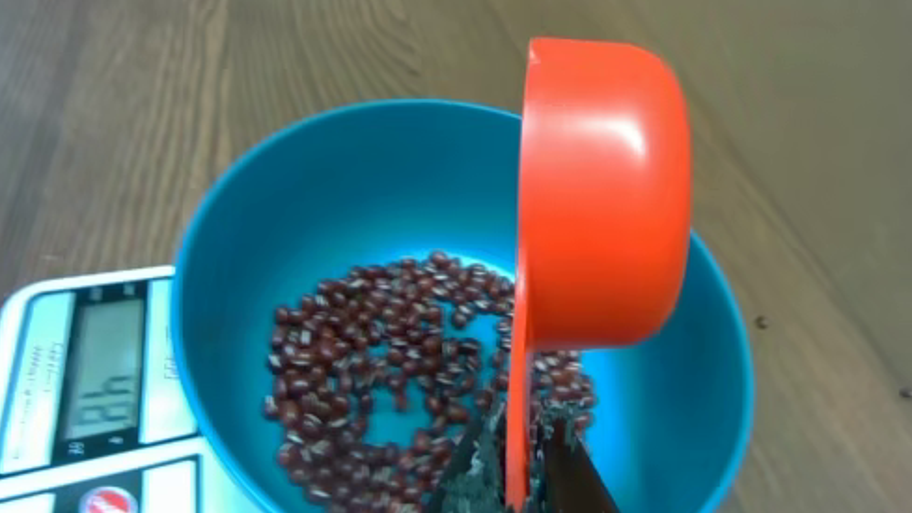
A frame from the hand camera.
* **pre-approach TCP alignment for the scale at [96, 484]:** Left: 0.134 m, down: 0.077 m
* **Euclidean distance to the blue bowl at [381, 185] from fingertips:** 0.159 m
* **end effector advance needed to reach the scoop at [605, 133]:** 0.024 m
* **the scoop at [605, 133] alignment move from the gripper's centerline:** Right: 0.011 m, up: 0.043 m
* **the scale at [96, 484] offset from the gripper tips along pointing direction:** 0.060 m
